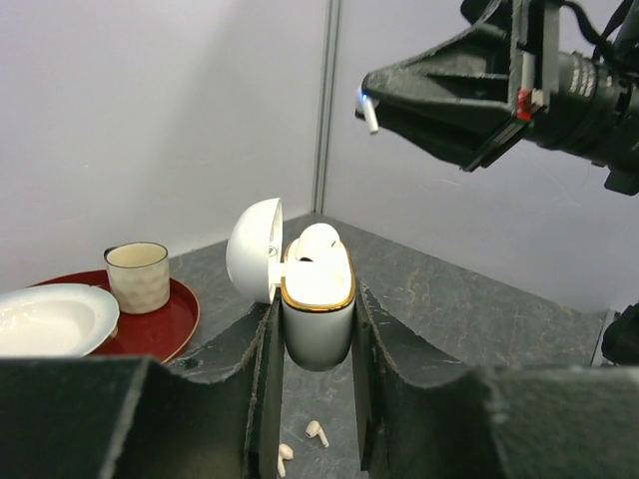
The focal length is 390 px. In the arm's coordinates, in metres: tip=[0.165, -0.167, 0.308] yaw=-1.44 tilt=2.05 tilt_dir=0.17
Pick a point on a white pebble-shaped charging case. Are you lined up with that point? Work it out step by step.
White pebble-shaped charging case: pixel (318, 299)
Spot straight below the gripper: (320, 290)
Offset right in the image ≈ -0.002 m
Offset up in the image ≈ -0.028 m
Image right, in the arm's axes = (cos(yaw), sin(yaw)) = (cos(-1.44), sin(-1.44)) = (0.130, -0.991)
Image up, in the arm's axes = (-sin(yaw), cos(yaw)) = (0.991, 0.130)
Move = offset right × image right + offset up × image up = -0.002 × (0.130, -0.991) + (-0.028) × (0.991, 0.130) = (-0.028, -0.002) m
New position = tip + move = (0.165, -0.167) + (-0.028, -0.002) = (0.137, -0.169) m
Length of the move = √((-0.028)² + (-0.002)²) = 0.028 m
Lined up (within 0.02 m)? 0.028 ≥ 0.02, so no
